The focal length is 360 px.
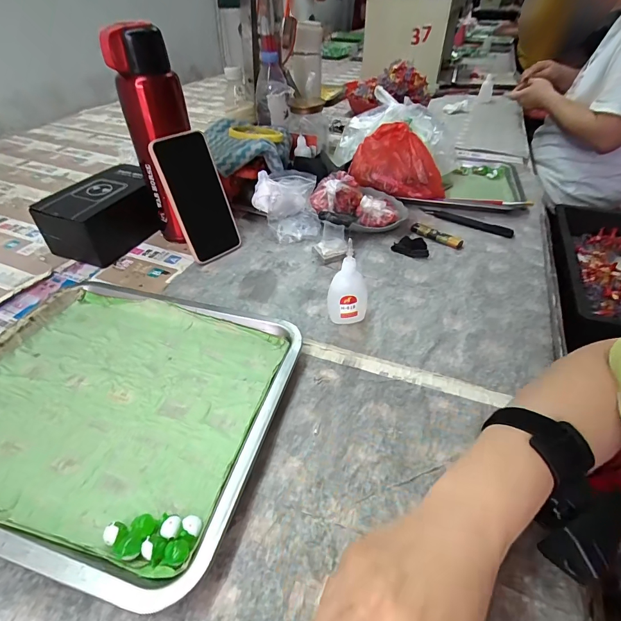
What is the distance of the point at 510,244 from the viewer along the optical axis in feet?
1.758

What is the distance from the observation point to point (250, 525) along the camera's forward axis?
10.59 inches

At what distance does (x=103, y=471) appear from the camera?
0.299 m

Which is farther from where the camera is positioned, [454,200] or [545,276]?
[454,200]

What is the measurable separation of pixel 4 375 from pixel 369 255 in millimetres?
450

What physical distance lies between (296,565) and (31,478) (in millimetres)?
224

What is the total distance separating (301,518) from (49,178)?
80.3 centimetres

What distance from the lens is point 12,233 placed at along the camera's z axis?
572mm

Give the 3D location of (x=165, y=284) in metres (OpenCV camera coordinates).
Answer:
(-0.193, -0.035, 0.483)

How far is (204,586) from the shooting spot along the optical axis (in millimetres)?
243

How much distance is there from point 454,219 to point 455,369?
0.318 m

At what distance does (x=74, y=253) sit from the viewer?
510mm

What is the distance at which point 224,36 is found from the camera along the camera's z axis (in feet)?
7.212

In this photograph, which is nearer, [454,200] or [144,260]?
[144,260]

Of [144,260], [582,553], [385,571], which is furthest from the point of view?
[144,260]

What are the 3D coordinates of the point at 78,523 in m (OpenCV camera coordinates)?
(-0.172, 0.158, 0.270)

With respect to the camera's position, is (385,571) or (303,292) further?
(303,292)

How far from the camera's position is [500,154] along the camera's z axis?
31.09 inches

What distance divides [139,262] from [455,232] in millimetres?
472

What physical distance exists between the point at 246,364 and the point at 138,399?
0.107 m

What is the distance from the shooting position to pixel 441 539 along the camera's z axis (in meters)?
0.205

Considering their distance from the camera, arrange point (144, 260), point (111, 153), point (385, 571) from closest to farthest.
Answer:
point (385, 571) → point (144, 260) → point (111, 153)

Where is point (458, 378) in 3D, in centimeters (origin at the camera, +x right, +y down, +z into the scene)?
(14.8, 6.8, 36.5)
